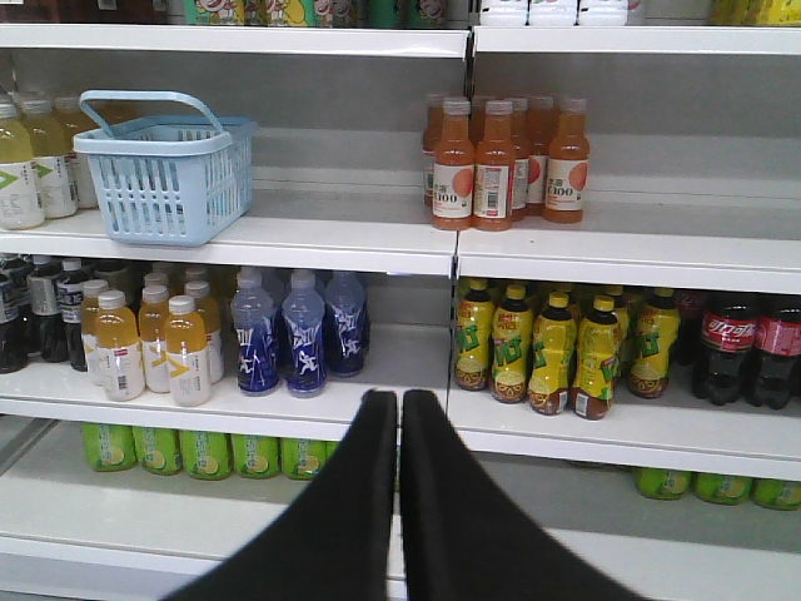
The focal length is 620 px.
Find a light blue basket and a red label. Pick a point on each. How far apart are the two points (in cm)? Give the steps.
Light blue basket: at (170, 174), depth ≈ 84.4 cm
Red label: at (777, 337), depth ≈ 90.5 cm
Gap across the image ≈ 89.0 cm
Depth gap = 90.5 − 84.4 = 6.1 cm
Distance = √(gap across the image² + depth gap²) = √(89.0² + 6.1²) = 89.2 cm
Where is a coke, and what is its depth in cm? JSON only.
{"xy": [730, 318], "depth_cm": 90.9}
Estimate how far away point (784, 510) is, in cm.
102.5
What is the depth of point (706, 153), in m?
1.009
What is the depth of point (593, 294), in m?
0.914
